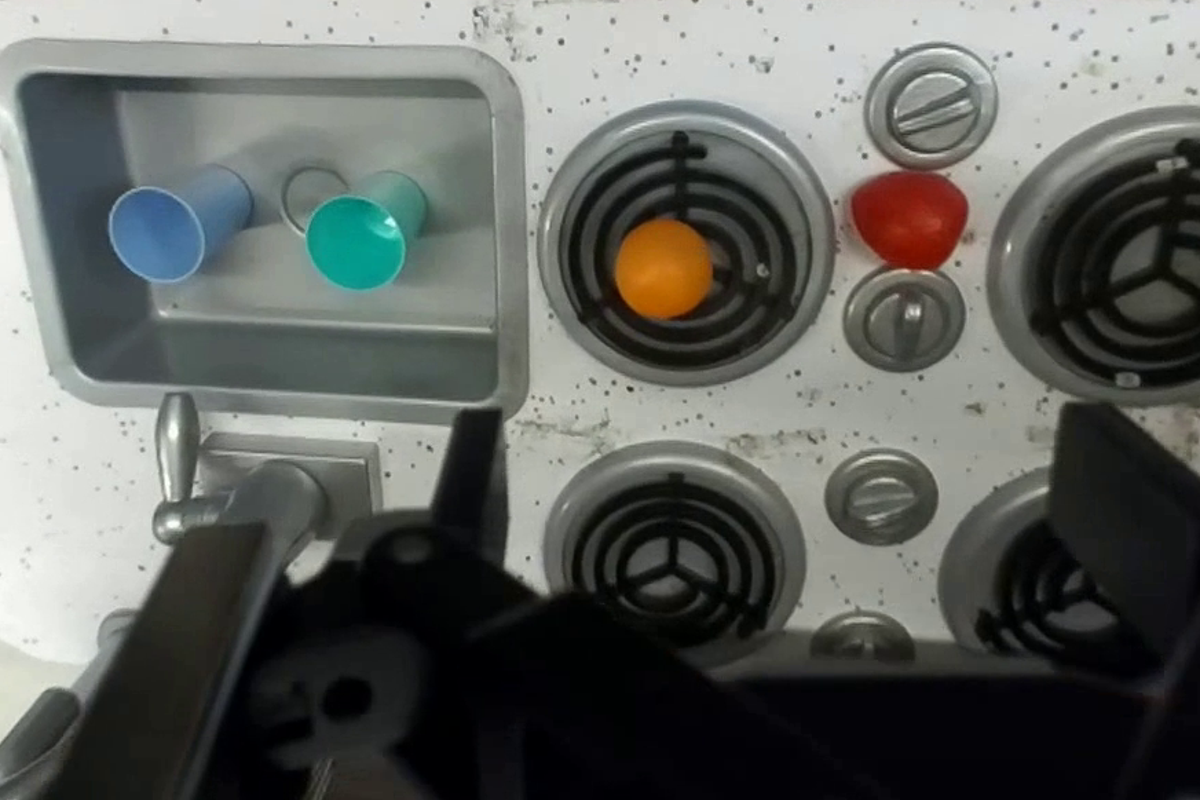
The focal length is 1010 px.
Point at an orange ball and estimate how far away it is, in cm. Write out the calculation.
Location: (665, 269)
Edges: (627, 233), (698, 304)
Span in the image = sqrt((698 - 627)^2 + (304 - 233)^2) = 100 px
True span ≈ 4.4 cm
Depth = focal length * true span / span in the image = 1010 * 4.4 / 100 = 44.4 cm
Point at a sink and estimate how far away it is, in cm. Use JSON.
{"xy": [509, 233], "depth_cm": 48.3}
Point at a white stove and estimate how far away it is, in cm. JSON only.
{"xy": [753, 411], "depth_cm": 50.1}
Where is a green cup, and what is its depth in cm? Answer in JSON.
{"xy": [368, 233], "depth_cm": 49.6}
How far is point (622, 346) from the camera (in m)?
0.48
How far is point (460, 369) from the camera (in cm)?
54.0
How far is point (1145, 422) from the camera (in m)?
0.47
